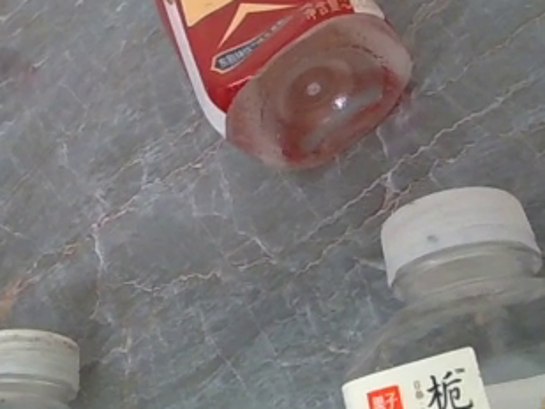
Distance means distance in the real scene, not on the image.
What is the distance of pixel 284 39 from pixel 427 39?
7.3 centimetres

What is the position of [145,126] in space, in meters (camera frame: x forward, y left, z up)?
(0.320, 0.060, 0.037)

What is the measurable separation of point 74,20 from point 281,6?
19.9 centimetres

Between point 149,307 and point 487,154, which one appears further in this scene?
point 149,307

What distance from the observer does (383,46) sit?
22.5 centimetres

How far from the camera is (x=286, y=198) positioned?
0.877 ft

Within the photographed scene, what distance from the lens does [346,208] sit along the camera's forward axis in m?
0.252

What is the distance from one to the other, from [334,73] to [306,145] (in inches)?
1.12

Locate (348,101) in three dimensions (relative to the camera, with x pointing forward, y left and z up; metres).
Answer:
(0.244, -0.026, 0.036)

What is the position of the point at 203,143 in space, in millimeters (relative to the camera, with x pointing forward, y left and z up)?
(298, 30, 27)

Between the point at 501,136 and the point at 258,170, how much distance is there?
93 mm

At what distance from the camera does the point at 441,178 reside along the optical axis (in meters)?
0.239

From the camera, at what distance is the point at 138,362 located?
10.82 inches

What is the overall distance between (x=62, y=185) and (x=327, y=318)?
0.161 metres

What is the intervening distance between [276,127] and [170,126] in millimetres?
91

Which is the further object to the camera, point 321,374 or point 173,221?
point 173,221

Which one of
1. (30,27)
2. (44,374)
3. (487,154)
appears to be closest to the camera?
(487,154)

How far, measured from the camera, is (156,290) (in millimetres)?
283

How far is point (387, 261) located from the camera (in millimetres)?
200

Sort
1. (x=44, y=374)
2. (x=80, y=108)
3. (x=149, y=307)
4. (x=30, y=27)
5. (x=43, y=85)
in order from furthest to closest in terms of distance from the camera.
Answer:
(x=30, y=27), (x=43, y=85), (x=80, y=108), (x=149, y=307), (x=44, y=374)

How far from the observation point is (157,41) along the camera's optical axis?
0.337 m

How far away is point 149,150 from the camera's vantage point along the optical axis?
0.313 meters

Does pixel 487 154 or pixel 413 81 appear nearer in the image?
pixel 487 154
